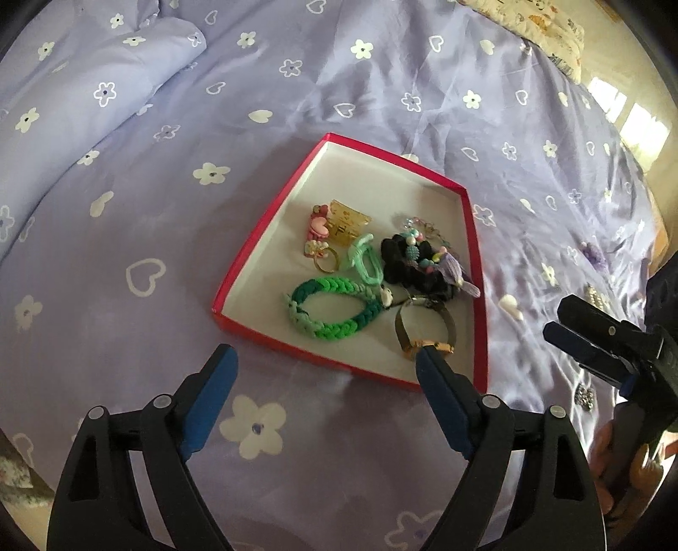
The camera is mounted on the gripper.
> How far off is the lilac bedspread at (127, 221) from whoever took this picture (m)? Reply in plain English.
Roughly 0.202 metres from the viewpoint.
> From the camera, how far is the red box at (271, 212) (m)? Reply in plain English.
The camera is 0.223 metres from the red box at (271, 212).
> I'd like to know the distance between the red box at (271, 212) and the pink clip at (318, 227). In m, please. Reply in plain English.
Around 0.045 metres.
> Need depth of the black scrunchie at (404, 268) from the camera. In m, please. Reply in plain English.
0.225 metres from the camera.
